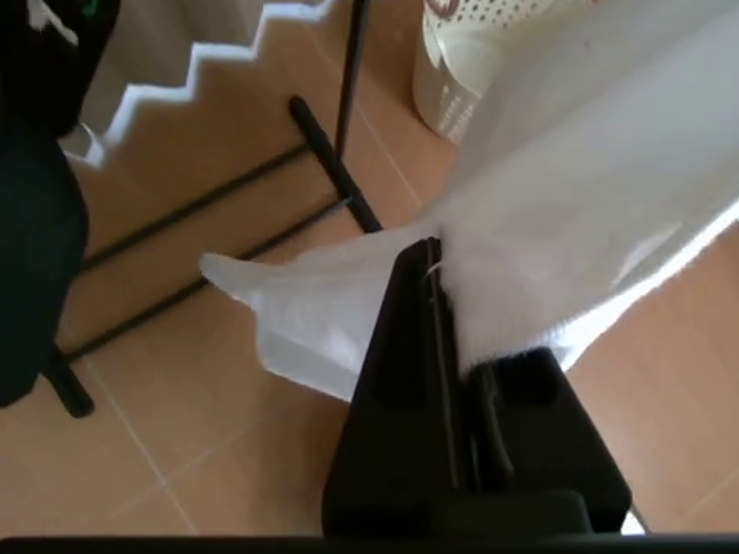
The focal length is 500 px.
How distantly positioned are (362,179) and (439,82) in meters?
0.33

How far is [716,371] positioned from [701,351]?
0.234 ft

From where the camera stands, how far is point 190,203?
124.6 centimetres

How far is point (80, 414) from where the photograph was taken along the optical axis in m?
1.16

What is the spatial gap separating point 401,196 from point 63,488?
3.383 ft

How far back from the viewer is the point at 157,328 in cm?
121.3

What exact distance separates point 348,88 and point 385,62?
0.57 m

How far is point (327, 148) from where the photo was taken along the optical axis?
128.3 centimetres

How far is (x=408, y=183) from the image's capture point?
133.2 cm

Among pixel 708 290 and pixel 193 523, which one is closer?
pixel 193 523

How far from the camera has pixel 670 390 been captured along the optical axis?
4.346ft

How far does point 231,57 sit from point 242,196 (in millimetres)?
364

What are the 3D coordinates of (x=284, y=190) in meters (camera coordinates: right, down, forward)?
(-0.210, -0.219, 1.285)

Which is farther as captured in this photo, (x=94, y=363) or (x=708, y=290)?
(x=708, y=290)

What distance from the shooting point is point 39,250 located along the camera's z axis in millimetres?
543

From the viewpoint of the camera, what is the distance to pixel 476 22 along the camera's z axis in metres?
1.31

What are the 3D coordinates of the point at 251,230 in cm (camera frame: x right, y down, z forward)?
(-28.5, -11.6, 126.4)

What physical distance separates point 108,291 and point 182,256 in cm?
18.1

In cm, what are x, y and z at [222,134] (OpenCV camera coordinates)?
(-36.2, -35.5, 128.0)

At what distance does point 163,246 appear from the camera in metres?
1.23

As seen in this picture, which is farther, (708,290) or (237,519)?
(708,290)
